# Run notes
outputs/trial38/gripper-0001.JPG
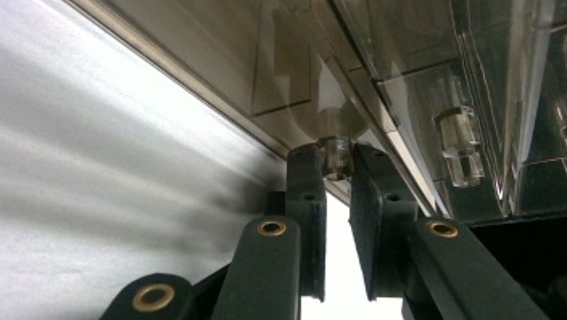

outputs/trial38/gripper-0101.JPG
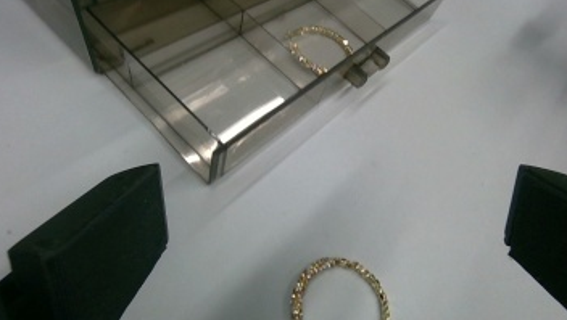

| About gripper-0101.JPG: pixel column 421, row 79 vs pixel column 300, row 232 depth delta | 72 mm |
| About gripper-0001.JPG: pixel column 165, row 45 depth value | 64 mm |
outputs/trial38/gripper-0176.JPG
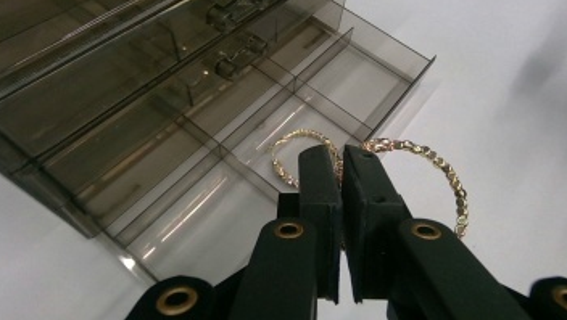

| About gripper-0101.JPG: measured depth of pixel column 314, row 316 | 150 mm |
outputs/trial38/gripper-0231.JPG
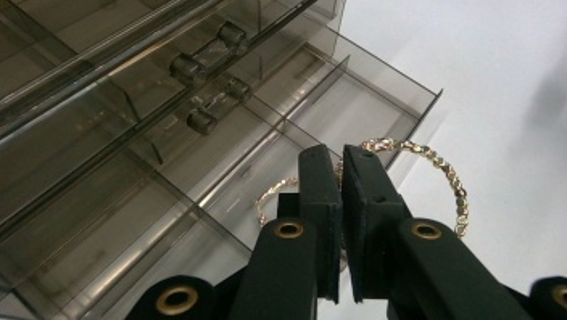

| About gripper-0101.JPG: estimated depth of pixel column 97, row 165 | 163 mm |
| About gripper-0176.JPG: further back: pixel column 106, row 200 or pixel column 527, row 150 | pixel column 527, row 150 |
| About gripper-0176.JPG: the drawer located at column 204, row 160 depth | 225 mm |
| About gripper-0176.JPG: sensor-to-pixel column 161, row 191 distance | 213 mm |
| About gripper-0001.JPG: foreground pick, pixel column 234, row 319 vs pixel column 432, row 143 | pixel column 234, row 319 |
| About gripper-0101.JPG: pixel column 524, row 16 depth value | 314 mm |
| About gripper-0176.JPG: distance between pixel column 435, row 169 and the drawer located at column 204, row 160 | 154 mm |
